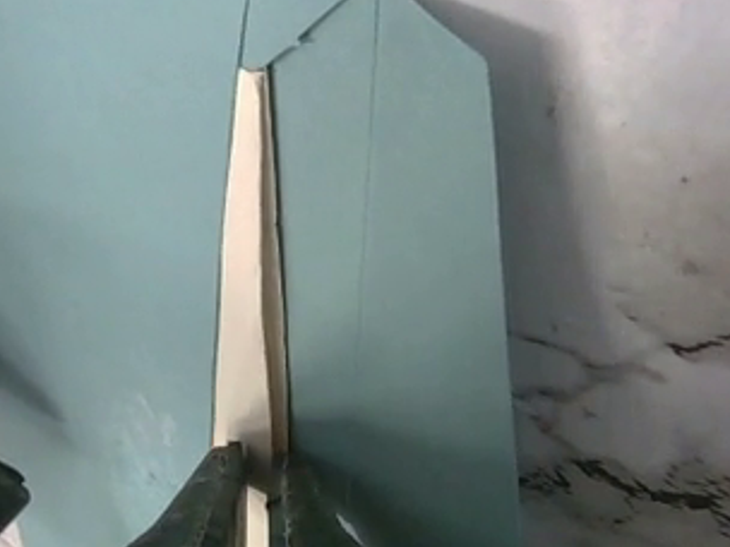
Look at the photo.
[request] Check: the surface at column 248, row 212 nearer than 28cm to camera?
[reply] yes
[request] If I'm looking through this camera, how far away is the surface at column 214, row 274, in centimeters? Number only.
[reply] 13.6
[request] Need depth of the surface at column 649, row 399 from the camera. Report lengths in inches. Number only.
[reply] 3.9
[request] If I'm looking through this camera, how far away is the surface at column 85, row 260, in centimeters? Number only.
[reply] 15.7
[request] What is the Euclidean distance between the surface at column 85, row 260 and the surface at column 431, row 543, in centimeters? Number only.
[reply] 7.4
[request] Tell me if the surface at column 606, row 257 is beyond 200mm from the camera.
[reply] no
